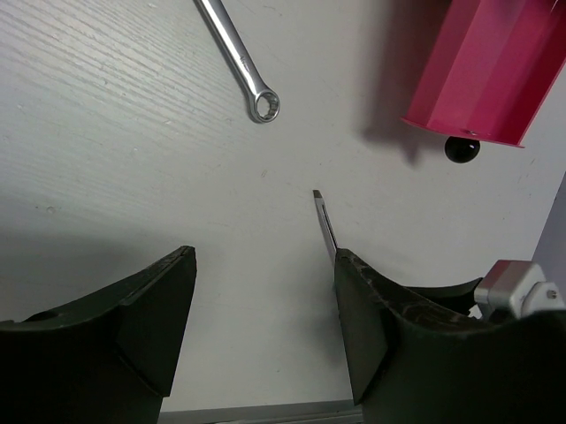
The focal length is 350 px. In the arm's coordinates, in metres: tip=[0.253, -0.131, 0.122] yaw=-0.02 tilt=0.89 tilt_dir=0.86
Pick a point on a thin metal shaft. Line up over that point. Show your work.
Thin metal shaft: at (329, 236)
Going straight down, the gripper lands at: (170, 209)
Gap right in the picture: about 0.148 m
Gap up in the picture: about -0.046 m
Picture right, in the arm's axes = (cos(yaw), sin(yaw)) = (cos(-0.02), sin(-0.02)) = (1.000, -0.020)
Picture up, in the arm's axes = (-sin(yaw), cos(yaw)) = (0.020, 1.000)
Move = gap right * picture right + gap up * picture up = 0.148 * (1.000, -0.020) + (-0.046) * (0.020, 1.000) = (0.147, -0.049) m
Goal = tip + move = (0.253, -0.131) + (0.147, -0.049) = (0.400, -0.180) m
Length of the move = sqrt(0.147^2 + (-0.049)^2) = 0.155 m
Lined up before the move (within 0.02 m)? 0.155 >= 0.02, so no
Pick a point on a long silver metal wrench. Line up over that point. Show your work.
Long silver metal wrench: at (215, 15)
Going straight down, the gripper lands at: (170, 209)
Gap right in the picture: about 0.035 m
Gap up in the picture: about 0.123 m
Picture right, in the arm's axes = (cos(yaw), sin(yaw)) = (cos(-0.02), sin(-0.02)) = (1.000, -0.020)
Picture up, in the arm's axes = (-sin(yaw), cos(yaw)) = (0.020, 1.000)
Move = gap right * picture right + gap up * picture up = 0.035 * (1.000, -0.020) + 0.123 * (0.020, 1.000) = (0.037, 0.122) m
Goal = tip + move = (0.253, -0.131) + (0.037, 0.122) = (0.290, -0.009) m
Length of the move = sqrt(0.037^2 + 0.122^2) = 0.127 m
Lined up before the move (within 0.02 m)? 0.127 >= 0.02, so no
